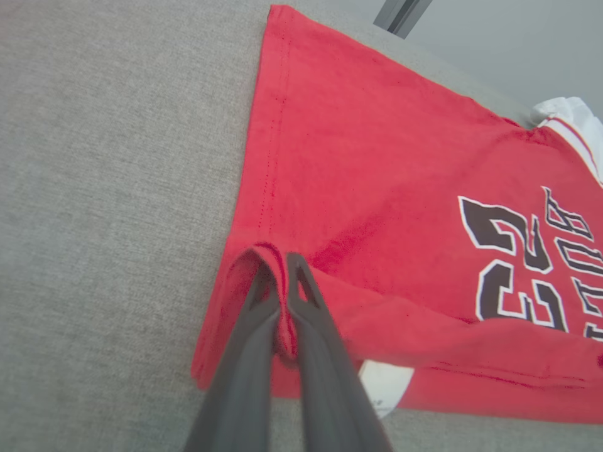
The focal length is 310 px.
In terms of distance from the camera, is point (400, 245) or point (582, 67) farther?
point (582, 67)

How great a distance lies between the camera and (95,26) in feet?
0.513

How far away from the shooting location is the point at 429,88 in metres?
0.236

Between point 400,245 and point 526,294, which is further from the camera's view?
point 526,294

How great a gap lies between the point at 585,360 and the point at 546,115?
0.768 feet

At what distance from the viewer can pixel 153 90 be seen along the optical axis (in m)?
0.150

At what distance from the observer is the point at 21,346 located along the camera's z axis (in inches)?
3.69

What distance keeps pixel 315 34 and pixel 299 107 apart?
0.232ft

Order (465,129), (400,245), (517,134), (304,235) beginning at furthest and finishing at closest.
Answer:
(517,134) → (465,129) → (400,245) → (304,235)

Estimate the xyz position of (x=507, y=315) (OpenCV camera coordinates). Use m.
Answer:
(0.111, 0.048, 0.169)

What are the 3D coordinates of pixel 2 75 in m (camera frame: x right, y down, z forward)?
(-0.134, -0.068, 0.125)

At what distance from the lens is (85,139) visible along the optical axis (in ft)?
0.416

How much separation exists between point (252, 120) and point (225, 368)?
0.129 metres

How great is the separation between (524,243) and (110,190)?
0.766 feet

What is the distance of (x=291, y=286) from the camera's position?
0.085 m

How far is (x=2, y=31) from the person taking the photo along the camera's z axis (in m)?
0.134

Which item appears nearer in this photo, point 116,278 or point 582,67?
point 116,278

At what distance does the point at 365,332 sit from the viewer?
0.371ft

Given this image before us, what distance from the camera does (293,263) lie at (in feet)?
0.307

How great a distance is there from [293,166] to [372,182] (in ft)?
0.149

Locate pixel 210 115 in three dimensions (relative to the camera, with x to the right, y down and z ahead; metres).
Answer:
(-0.047, -0.057, 0.156)

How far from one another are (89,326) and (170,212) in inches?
1.99

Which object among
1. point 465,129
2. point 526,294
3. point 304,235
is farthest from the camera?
point 465,129
